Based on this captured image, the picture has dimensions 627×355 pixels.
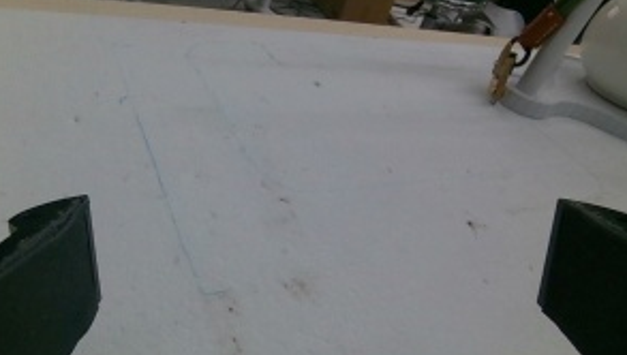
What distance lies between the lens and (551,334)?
23.5cm

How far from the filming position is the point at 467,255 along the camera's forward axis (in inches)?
10.28

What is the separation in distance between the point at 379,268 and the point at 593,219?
0.157 m

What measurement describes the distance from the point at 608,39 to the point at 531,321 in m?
0.357

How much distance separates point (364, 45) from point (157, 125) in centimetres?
25.4

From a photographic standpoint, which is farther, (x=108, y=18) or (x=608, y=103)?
(x=608, y=103)

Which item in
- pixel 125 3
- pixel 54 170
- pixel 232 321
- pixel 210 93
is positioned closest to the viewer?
pixel 232 321

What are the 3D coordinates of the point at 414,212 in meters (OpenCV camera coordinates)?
(0.058, 0.021, 0.276)

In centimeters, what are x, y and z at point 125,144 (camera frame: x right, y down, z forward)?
(-10.2, -1.8, 24.3)

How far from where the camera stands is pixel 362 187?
0.918 ft

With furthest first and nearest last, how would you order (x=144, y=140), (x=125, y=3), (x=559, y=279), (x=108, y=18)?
(x=125, y=3) > (x=108, y=18) > (x=144, y=140) > (x=559, y=279)

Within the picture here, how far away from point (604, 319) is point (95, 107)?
256 mm

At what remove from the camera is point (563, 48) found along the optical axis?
0.423 meters

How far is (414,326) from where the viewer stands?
0.695 feet

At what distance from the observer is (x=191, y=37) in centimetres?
36.2

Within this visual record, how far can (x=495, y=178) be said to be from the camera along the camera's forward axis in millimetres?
336

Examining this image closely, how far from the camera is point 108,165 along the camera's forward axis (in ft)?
0.745

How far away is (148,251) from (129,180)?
4.6cm

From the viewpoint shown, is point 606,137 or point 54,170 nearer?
point 54,170

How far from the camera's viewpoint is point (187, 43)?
351 mm

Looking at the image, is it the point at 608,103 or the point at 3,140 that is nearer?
the point at 3,140

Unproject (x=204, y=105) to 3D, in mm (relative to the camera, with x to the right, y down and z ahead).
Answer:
(-70, -46, 293)

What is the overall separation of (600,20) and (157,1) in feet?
6.043
